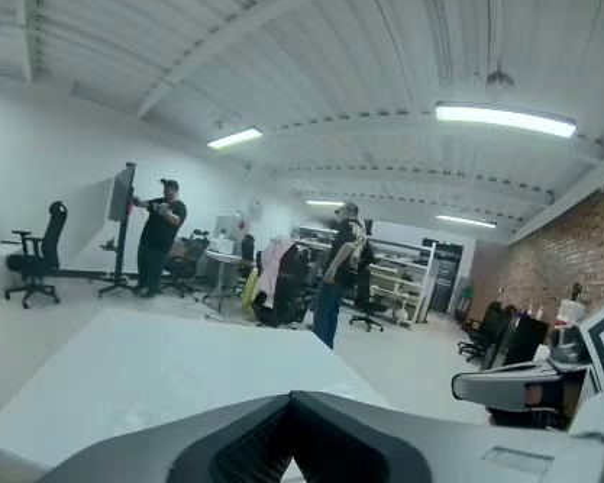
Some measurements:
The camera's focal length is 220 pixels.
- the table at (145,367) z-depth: 35.5 cm.
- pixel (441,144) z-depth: 250.1 cm.
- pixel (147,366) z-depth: 36.1 cm.
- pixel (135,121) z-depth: 272.0 cm.
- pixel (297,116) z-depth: 276.6 cm.
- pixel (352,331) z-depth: 323.8 cm.
